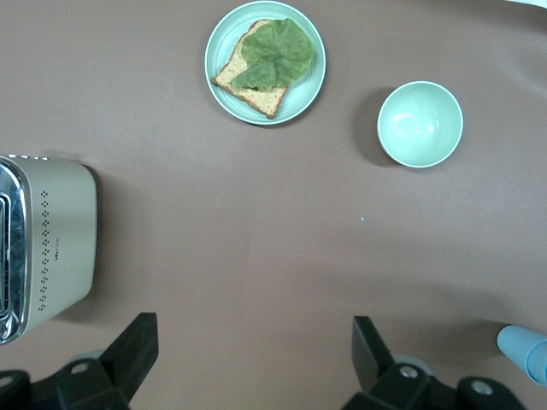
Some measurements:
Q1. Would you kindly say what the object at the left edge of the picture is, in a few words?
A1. A toaster

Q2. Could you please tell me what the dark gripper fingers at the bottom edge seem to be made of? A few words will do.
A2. Black plastic or metal

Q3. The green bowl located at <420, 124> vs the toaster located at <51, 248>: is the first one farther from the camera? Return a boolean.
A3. true

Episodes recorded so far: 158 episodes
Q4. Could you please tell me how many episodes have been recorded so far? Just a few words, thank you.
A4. 158 episodes

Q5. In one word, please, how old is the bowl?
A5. Unknown

